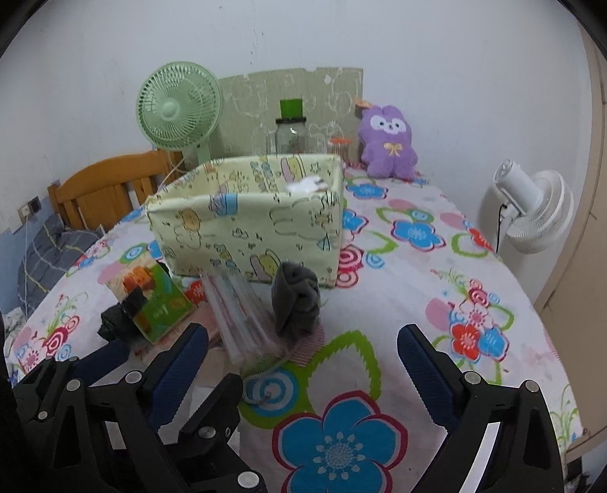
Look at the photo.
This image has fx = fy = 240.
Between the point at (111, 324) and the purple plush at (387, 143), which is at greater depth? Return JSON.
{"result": "purple plush"}

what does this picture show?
it shows a gripper's view of a table with a floral cloth, with a cartoon-print fabric box and assorted household items on it and fans around it.

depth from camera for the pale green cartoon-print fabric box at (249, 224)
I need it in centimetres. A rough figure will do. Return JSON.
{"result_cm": 21}

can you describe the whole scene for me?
a table with a bright flowery cloth holds a pale cartoon-print fabric box, with a colorful packet, a clear plastic pack and a rolled dark grey cloth item in front of it. behind the box there's a green fan, a clear jar with a green lid and a purple plush toy, and a white fan is off to the right. black gripper fingers show at the bottom of the view.

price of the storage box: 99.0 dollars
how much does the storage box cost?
it costs 99.0 dollars.

